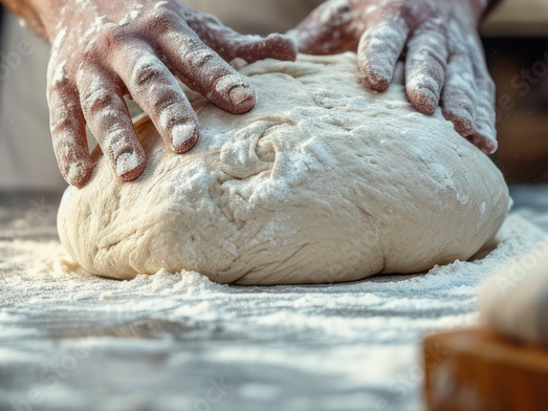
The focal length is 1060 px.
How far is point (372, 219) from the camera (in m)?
0.667
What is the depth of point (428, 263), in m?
0.695
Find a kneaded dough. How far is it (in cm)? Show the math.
Pixel: (293, 188)
Edge pixels: (58, 213), (495, 169)
Apparent span = sqrt((495 - 58)^2 + (213 - 169)^2) = 439 px
Actual span: about 28.0 cm
Depth = focal length * actual span / apparent span = 1060 * 28.0 / 439 = 67.6 cm
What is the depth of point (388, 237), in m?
0.670
